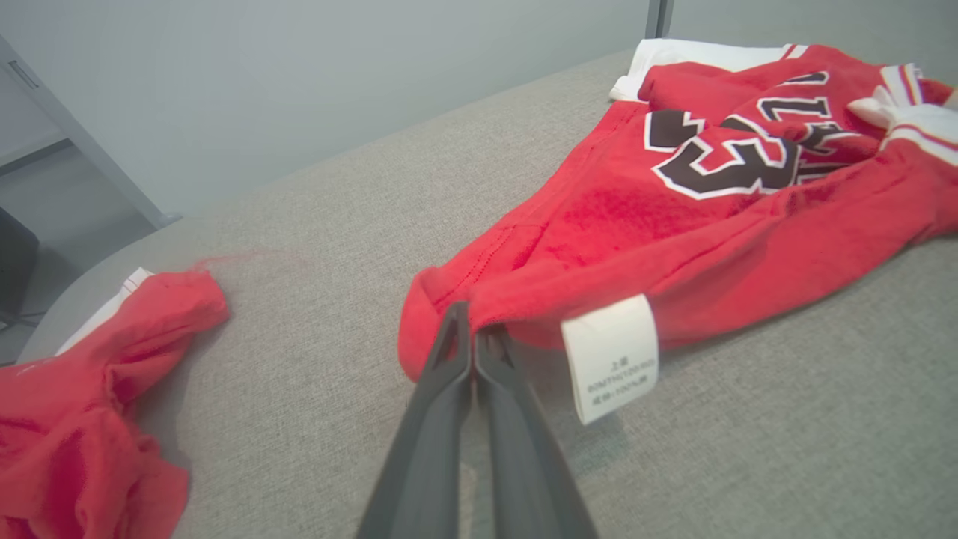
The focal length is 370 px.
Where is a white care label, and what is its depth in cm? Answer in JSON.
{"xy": [610, 337], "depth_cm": 9.8}
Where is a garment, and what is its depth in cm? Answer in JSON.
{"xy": [733, 197], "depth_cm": 15.5}
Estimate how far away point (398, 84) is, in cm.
59.7
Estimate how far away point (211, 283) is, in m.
0.22
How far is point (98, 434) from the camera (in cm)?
12.9
